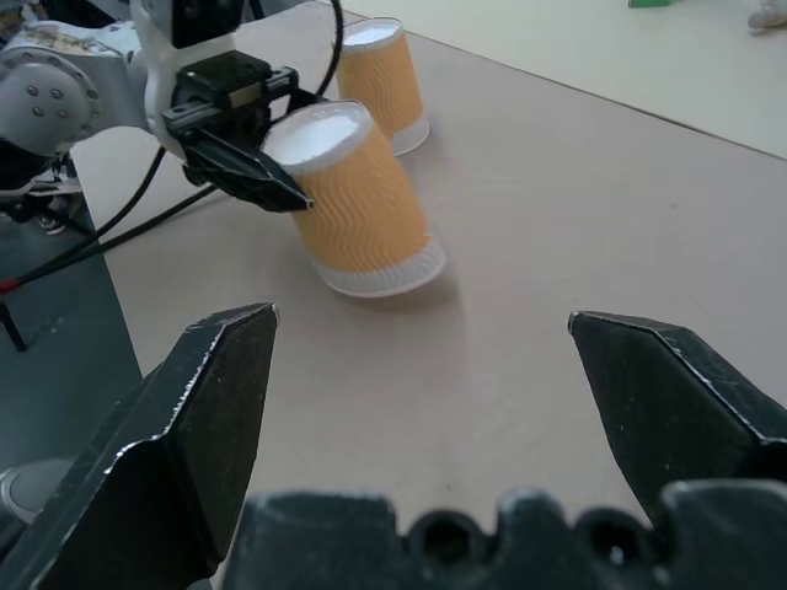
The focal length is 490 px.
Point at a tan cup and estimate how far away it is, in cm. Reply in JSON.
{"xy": [373, 246], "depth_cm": 24.5}
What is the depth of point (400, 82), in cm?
35.5
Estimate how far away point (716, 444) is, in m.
0.06
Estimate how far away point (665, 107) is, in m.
0.37
